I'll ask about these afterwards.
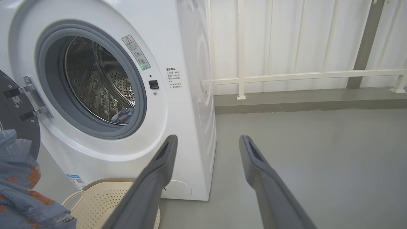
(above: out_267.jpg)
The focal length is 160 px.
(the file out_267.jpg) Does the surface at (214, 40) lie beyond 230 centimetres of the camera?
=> No
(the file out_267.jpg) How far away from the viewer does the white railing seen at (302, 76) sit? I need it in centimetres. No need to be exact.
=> 102 centimetres
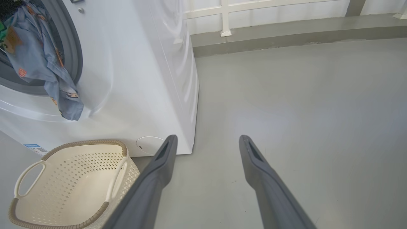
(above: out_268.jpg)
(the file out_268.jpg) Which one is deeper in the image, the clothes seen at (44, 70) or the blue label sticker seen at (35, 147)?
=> The blue label sticker
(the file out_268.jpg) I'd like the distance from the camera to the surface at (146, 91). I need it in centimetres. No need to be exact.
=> 31 centimetres
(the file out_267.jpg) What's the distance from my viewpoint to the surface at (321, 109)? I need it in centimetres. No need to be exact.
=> 99 centimetres
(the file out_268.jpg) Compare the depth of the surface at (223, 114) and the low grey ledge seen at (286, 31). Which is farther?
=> The low grey ledge seen at (286, 31)
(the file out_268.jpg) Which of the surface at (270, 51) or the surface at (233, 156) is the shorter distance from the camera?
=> The surface at (233, 156)
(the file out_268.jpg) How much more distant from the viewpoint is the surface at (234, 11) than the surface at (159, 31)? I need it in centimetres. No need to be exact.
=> 55 centimetres
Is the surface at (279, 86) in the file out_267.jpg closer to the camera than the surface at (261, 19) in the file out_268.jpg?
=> No
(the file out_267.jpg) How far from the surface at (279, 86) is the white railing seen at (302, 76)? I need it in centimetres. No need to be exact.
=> 17 centimetres
